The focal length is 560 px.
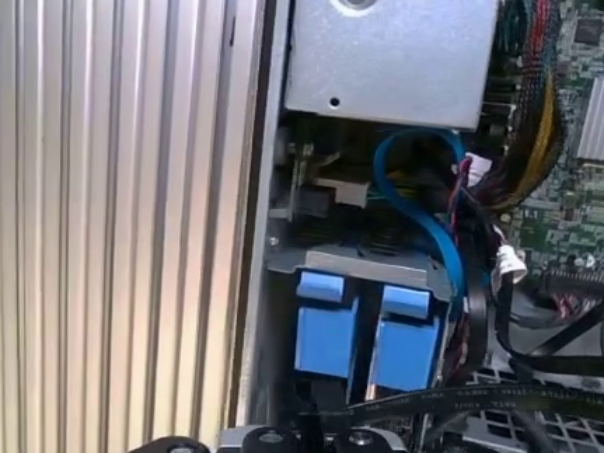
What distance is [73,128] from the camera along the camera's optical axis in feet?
1.262

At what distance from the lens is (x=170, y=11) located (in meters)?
0.358

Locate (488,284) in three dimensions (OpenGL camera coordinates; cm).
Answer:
(7.9, -2.5, -24.3)

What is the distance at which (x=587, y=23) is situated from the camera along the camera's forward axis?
0.956 feet

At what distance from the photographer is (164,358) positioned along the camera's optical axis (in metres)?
0.407

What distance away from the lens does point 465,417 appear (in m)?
0.285

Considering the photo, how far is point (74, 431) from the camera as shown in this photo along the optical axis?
1.427ft

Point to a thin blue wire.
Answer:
(439, 234)

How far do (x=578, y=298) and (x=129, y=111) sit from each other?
0.993ft

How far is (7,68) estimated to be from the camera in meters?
0.386

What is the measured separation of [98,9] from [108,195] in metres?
0.128

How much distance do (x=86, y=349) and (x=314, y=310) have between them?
0.281 metres

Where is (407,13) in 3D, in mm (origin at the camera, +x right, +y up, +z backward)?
(32, 66, -175)

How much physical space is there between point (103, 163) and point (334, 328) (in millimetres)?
248

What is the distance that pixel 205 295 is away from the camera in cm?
39.1

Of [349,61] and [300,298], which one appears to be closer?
[349,61]

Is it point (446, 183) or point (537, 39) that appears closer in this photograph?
point (537, 39)

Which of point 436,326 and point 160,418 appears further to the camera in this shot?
point 160,418
